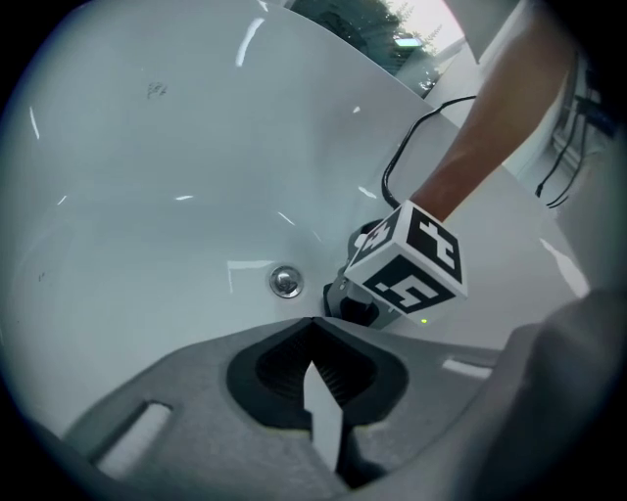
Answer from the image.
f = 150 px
What width must the gripper clear to close on the drain in metres? Tell me briefly.
Answer:
0.066 m
what depth is the drain at
I need it in metres. Tell me briefly.
Answer:
0.283 m, roughly.
